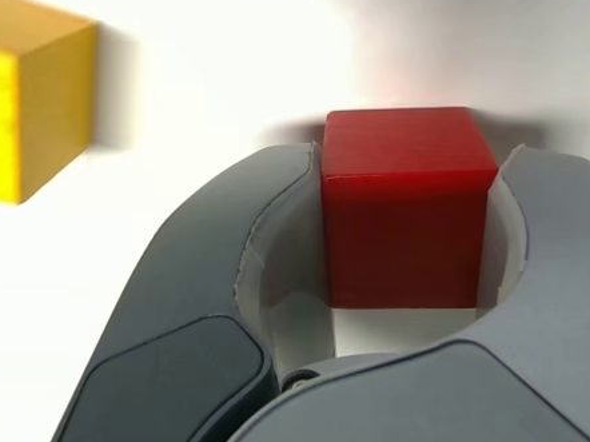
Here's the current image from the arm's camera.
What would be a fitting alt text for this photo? A red cube sits between two grey gripper fingers, with a yellow block nearby on a white surface.
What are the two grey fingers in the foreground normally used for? Gripping and holding objects
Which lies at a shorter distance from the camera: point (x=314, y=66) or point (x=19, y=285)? Point (x=314, y=66)
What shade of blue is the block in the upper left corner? The block in the upper left corner is not blue; it is yellow.
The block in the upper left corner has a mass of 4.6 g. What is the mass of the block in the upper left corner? 4.6 g
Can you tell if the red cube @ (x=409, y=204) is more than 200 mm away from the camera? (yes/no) No
